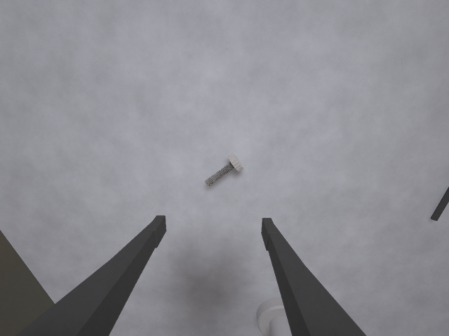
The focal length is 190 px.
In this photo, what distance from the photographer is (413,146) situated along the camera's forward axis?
0.927ft

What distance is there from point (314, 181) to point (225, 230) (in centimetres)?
17.1

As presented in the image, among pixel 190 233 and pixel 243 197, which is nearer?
pixel 243 197

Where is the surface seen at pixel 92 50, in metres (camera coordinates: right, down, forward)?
(-0.181, -0.162, 0.255)

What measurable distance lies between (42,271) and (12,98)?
0.319m

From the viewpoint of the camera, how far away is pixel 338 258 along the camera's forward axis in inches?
13.43

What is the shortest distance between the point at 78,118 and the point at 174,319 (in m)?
0.425

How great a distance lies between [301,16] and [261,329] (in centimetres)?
52.9

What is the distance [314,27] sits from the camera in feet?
0.796

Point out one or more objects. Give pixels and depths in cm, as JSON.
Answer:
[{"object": "bolt", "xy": [225, 169], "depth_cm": 28.0}]

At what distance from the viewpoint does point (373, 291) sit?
1.183 feet

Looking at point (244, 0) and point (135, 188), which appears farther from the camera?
point (135, 188)

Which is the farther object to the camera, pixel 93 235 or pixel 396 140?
pixel 93 235

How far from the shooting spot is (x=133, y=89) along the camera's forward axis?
0.268 metres

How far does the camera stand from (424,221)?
317mm

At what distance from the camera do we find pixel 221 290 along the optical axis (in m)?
0.367

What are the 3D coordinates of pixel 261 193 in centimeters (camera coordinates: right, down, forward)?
(6.1, 4.2, 30.8)

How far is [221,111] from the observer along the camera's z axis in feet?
0.897
